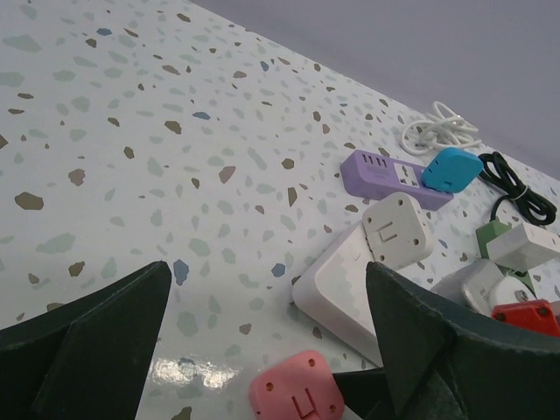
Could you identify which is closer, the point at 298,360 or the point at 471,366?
the point at 471,366

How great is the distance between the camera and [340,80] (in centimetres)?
54.5

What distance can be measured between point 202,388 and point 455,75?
1.969 ft

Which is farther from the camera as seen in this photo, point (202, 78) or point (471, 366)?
point (202, 78)

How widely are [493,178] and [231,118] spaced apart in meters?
0.450

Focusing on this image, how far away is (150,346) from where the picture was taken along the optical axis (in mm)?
126

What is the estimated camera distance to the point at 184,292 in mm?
268

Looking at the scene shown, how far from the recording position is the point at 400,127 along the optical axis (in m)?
0.552

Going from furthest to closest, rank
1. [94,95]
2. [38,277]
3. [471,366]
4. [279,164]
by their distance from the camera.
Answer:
[279,164], [94,95], [38,277], [471,366]

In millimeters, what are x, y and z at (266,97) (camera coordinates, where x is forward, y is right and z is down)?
(440, -25, -149)

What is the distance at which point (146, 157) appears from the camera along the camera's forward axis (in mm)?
317

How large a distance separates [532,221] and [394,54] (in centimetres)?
36.4

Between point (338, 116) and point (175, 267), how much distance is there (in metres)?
0.326

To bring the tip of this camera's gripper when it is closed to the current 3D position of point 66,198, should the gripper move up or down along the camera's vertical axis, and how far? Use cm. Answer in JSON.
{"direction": "up", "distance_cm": 3.6}

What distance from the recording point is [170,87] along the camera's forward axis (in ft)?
1.231

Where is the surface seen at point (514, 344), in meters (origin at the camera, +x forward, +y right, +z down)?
(0.062, 0.042, 0.024)

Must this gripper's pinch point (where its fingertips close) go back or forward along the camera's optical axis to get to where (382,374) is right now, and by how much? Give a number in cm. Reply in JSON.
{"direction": "forward", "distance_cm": 8.9}

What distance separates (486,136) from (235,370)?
66.6 centimetres

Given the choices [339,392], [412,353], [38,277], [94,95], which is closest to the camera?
[412,353]

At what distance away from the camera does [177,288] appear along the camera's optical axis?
0.267 meters

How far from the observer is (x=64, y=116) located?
302 millimetres

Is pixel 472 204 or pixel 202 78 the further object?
pixel 472 204

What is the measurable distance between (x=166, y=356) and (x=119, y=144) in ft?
0.628

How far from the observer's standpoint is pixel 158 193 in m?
0.303

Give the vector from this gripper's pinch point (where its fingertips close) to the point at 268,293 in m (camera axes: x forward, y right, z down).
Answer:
(0.151, -0.007, 0.046)

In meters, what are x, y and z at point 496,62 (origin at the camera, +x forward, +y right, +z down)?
(0.550, 0.344, -0.245)

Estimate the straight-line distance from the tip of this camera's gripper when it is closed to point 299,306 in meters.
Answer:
0.141
